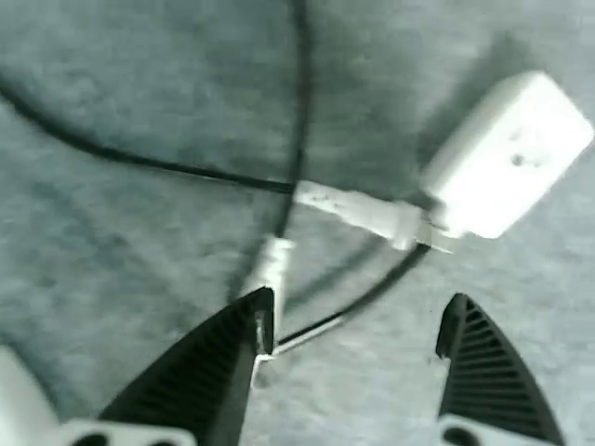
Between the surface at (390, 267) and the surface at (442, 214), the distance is 0.030 metres.
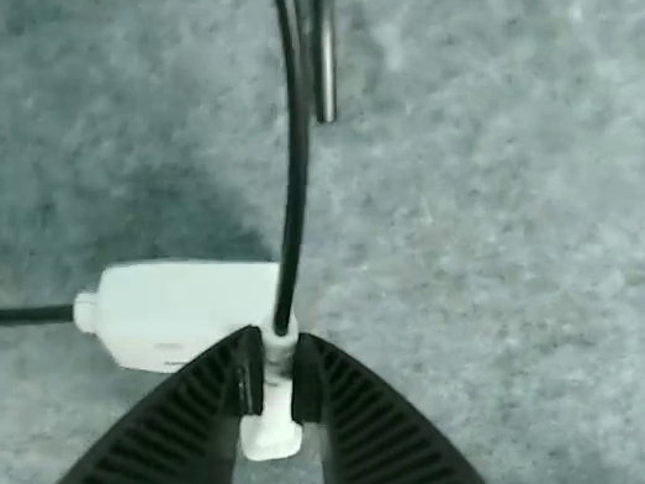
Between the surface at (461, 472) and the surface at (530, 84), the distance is 0.090 metres.
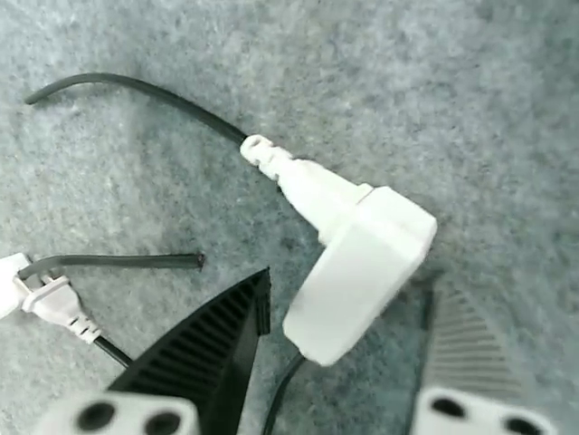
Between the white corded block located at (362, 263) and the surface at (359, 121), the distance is 0.045 metres.
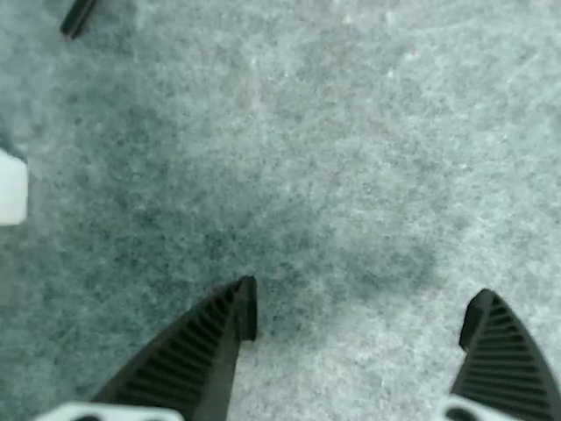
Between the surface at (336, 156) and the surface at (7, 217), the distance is 0.104 metres.
